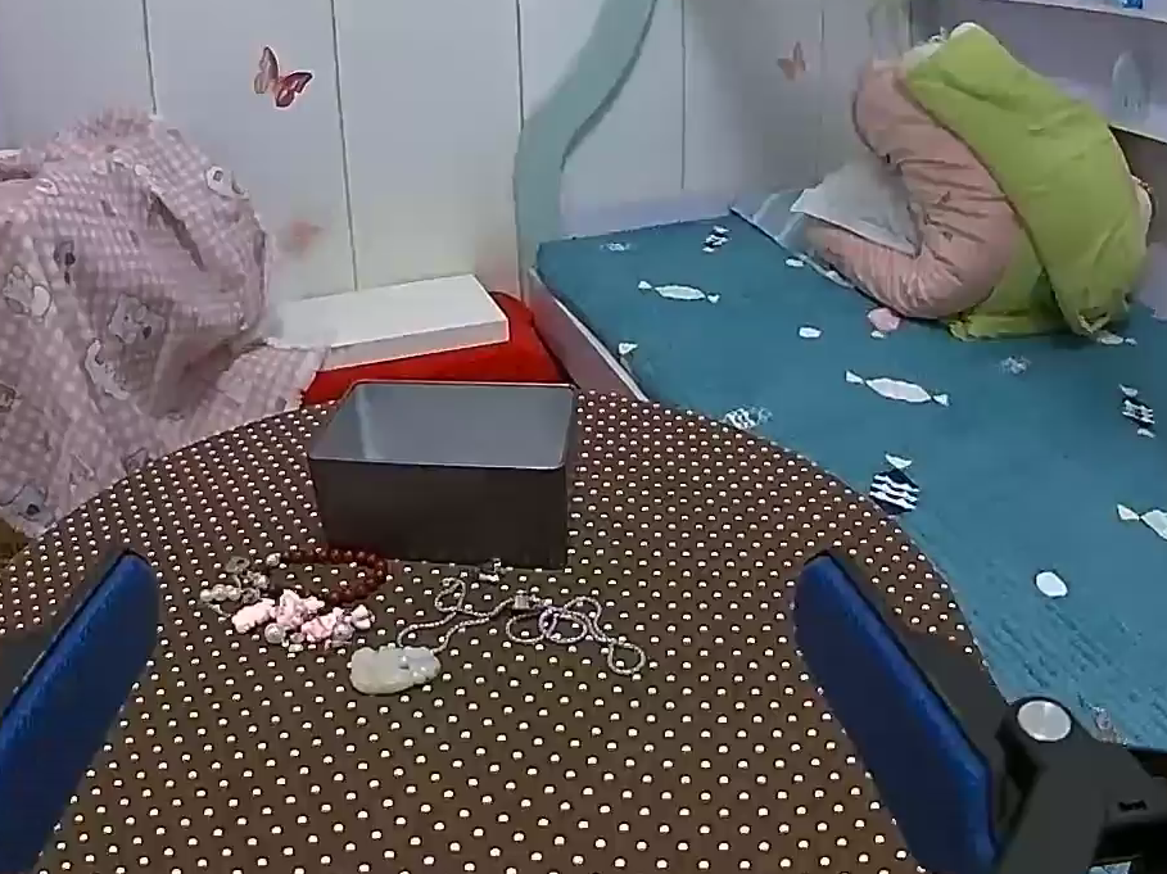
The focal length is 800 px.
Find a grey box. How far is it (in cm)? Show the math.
Pixel: (421, 471)
Edges: (308, 461), (569, 477)
Span in the image = √((569 − 308)² + (477 − 461)²) = 261 px
Physical span ≈ 14.1 cm
Depth = focal length × physical span ÷ span in the image = 800 × 14.1 ÷ 261 = 43.2 cm
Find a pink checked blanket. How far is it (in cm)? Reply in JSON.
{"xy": [28, 326], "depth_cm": 88.6}
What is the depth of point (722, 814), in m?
0.268
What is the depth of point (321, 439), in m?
0.444
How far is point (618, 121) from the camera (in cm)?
175.2
